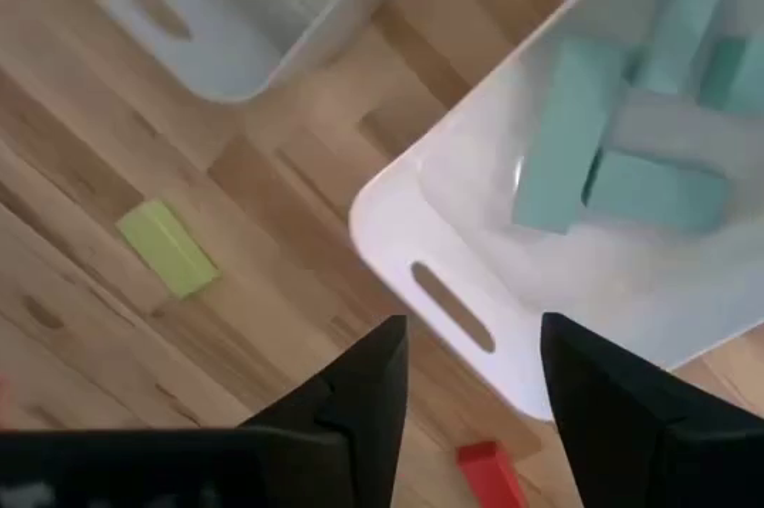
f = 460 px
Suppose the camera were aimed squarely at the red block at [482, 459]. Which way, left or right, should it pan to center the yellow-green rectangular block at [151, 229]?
left
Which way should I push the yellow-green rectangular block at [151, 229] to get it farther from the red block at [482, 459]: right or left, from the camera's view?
left
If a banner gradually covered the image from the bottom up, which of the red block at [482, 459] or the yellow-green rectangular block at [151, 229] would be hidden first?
the red block
